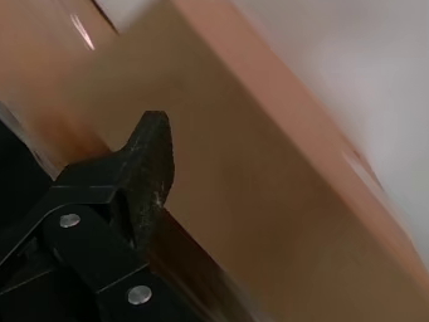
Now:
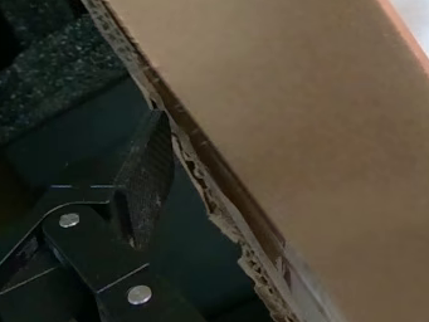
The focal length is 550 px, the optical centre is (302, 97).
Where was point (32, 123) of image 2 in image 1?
out of view
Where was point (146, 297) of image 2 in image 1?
on the gripper
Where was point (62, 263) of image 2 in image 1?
on the gripper
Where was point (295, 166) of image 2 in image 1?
hidden
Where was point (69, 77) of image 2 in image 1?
out of view
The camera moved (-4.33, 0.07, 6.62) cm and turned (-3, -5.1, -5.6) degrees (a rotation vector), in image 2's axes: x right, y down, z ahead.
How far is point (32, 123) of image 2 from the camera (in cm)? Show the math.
Same point in image 1: out of view, so can't triangulate
Depth by eye ≈ 32.2 cm
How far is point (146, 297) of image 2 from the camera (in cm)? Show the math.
Same point in image 1: it moves with the camera, so can't triangulate
Depth by eye ≈ 8.7 cm
